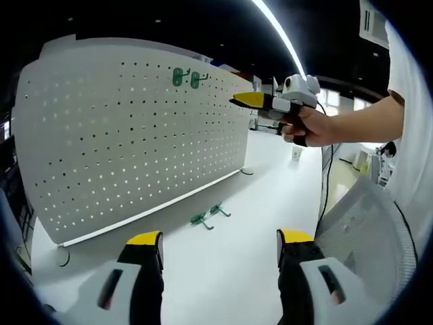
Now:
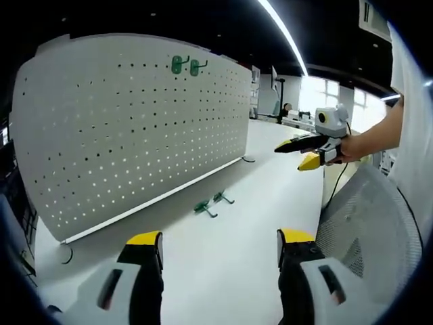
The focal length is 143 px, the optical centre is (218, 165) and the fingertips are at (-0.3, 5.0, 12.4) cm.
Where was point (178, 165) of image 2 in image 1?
[177, 177]
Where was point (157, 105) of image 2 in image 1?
[158, 117]
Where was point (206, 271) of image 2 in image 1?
[202, 281]
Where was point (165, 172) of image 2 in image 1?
[163, 184]
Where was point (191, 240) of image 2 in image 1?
[187, 251]
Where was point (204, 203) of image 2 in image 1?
[200, 216]
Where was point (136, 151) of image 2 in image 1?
[135, 161]
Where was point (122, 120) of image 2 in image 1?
[123, 130]
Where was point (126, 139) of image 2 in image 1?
[127, 149]
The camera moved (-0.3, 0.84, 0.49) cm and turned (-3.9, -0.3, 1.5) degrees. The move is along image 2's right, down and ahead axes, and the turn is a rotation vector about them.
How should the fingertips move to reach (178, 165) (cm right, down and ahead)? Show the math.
Match in image 1: (177, 177)
Lens distortion: small
Corrected for the turn = (177, 177) rotated by (3.9, 0.3, -1.5) degrees = (178, 168)
Parallax in y = 168 - 165 = 3 px, too small to triangulate
Depth by eye ≈ 35.3 cm
Right of the camera ≈ -10.1 cm
Down from the camera ≈ -0.1 cm
From the fingertips = (right, down, depth) - fingertips = (-10.1, -0.1, 35.3) - (-0.3, 5.0, 12.4) = (-9.8, -5.1, 22.9) cm
If I closed now, would that point be between the fingertips? no
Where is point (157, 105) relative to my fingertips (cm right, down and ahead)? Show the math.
Match in image 1: (158, 117)
Lens distortion: too large to triangulate
Depth by eye ≈ 25.5 cm
Right of the camera ≈ -12.4 cm
Down from the camera ≈ -12.2 cm
From the fingertips = (right, down, depth) - fingertips = (-12.4, -12.2, 25.5) - (-0.3, 5.0, 12.4) = (-12.1, -17.2, 13.1) cm
If I closed now, would that point be between the fingertips? no
